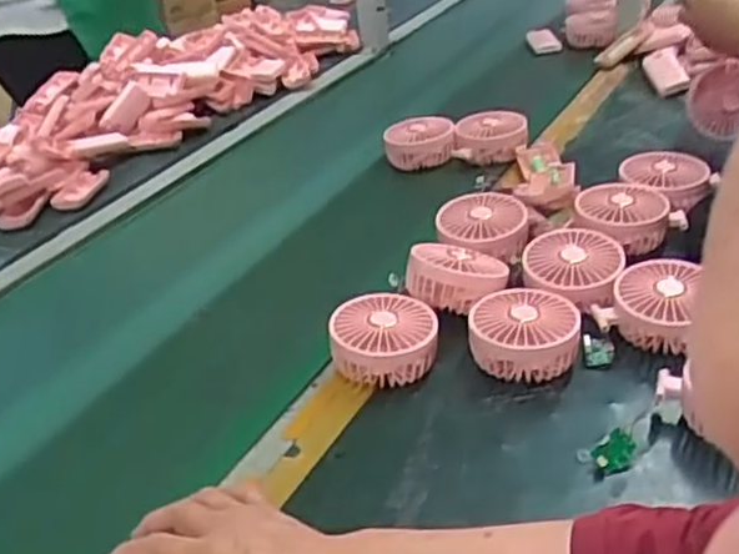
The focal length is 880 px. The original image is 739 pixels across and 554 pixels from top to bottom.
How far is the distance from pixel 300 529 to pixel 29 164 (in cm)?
79.0

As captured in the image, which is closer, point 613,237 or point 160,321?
point 613,237

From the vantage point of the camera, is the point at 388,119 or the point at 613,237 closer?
the point at 613,237

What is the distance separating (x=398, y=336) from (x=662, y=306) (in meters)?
0.215

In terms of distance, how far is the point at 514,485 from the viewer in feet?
2.033

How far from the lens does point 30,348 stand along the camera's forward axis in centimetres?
92.9

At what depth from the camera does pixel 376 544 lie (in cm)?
52.5

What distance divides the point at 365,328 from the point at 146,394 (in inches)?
8.48

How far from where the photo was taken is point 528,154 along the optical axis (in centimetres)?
105.0

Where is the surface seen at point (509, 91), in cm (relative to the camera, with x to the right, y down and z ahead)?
(21.3, -28.1, 133.4)

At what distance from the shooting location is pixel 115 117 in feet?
4.113

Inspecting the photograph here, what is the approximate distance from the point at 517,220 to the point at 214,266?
1.385 feet

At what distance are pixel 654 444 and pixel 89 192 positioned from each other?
784mm

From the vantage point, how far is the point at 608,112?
3.784 feet

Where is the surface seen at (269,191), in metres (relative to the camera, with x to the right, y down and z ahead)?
(-0.128, -0.109, 1.120)

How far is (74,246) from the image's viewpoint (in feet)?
3.331

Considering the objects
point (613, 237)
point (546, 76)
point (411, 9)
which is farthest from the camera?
point (411, 9)

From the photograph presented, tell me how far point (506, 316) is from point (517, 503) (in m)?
0.158

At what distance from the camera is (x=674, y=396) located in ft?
2.154

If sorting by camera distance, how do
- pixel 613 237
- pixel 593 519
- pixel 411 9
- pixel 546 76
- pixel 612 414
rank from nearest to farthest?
pixel 593 519 → pixel 612 414 → pixel 613 237 → pixel 546 76 → pixel 411 9

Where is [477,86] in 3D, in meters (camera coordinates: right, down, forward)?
(0.158, -0.278, 1.284)

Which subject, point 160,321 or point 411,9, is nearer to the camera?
point 160,321

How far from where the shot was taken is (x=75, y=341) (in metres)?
0.971
